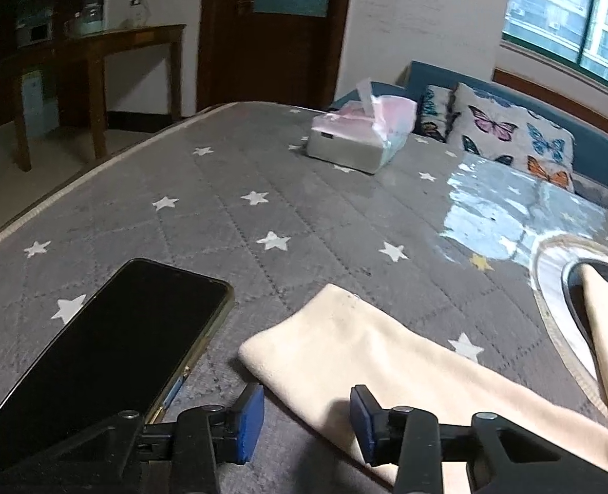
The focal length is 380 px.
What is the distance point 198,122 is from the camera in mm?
507

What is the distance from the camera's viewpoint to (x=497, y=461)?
6.3cm

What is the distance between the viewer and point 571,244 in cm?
36.2

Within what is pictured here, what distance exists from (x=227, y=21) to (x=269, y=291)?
2395 millimetres

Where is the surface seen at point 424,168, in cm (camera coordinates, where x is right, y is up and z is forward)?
(14.8, 10.1, 45.3)

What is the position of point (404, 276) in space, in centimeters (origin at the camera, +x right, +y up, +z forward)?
(7.1, -2.0, 26.2)

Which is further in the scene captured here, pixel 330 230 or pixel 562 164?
pixel 562 164

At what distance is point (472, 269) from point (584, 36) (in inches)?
111.10

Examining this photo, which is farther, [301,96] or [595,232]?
[301,96]

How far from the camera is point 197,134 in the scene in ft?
1.510

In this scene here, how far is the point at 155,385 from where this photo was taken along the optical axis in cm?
15.5

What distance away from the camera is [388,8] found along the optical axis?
1.673m

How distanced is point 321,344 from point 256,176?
0.221 metres

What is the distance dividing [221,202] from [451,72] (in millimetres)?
1741

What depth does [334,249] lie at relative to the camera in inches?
10.95

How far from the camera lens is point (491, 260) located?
29.8 cm

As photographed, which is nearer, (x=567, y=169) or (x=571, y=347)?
(x=571, y=347)

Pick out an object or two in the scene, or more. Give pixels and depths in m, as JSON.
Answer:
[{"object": "black phone", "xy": [110, 355], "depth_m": 0.164}, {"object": "grey star-print worktop", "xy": [213, 196], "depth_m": 0.324}]
